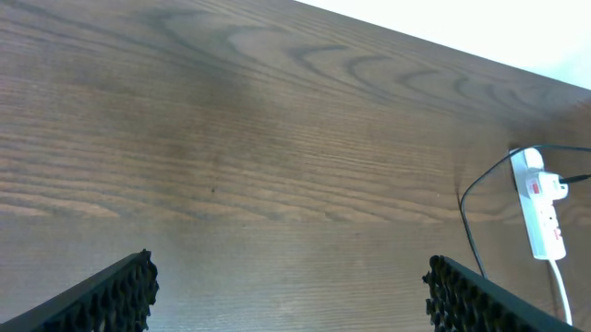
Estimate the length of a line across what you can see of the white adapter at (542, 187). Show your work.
True span ≈ 20.0 cm
Edge pixels: (533, 149), (559, 258)
Span in pixels = √((559 - 533)² + (258 - 149)²) = 112 px
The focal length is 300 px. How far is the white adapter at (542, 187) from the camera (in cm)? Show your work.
Distance from the camera = focal length · true span / span in pixels = 300 · 20.0 / 112 = 53.6 cm
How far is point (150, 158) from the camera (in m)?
0.338
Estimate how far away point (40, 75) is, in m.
0.318
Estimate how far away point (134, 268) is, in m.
0.089
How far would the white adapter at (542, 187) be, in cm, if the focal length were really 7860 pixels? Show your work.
Distance from the camera = focal length · true span / span in pixels = 7860 · 20.0 / 112 = 1403.6 cm
